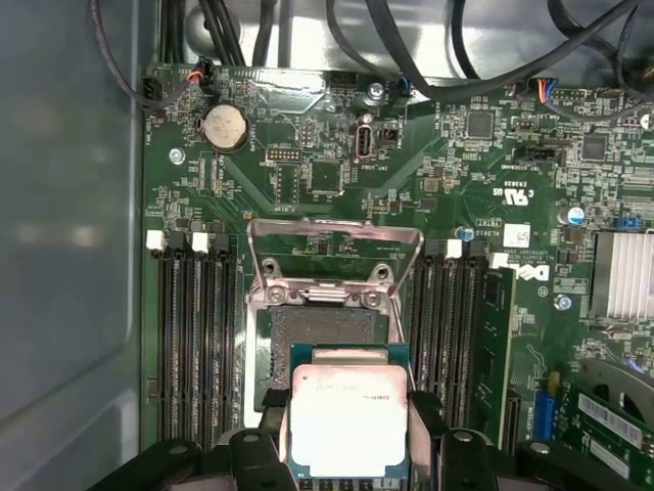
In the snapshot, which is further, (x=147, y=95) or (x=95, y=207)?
(x=147, y=95)

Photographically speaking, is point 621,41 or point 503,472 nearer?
point 503,472

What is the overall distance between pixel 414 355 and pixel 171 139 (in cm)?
16.0

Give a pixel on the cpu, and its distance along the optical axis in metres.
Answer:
[349,410], 0.143 metres

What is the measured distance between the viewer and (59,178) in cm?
13.8

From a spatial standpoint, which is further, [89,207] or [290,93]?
[290,93]

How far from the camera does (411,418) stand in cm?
13.8

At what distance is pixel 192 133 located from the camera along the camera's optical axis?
0.20 meters

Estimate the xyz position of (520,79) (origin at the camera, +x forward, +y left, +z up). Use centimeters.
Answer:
(19.0, -9.2, 8.1)

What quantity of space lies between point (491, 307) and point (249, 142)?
139 millimetres

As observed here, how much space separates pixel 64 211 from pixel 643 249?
0.25 metres

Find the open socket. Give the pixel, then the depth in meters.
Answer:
(319, 329), 0.200 meters

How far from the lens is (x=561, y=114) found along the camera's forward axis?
18.4 centimetres

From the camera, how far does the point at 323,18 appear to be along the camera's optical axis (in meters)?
0.21

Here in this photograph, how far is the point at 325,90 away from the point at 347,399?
0.14 metres

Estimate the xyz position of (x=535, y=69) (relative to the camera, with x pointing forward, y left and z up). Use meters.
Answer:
(0.186, -0.097, 0.084)

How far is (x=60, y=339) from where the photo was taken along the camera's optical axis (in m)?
0.14

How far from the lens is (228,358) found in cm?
20.3

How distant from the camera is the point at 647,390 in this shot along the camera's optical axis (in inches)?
5.84
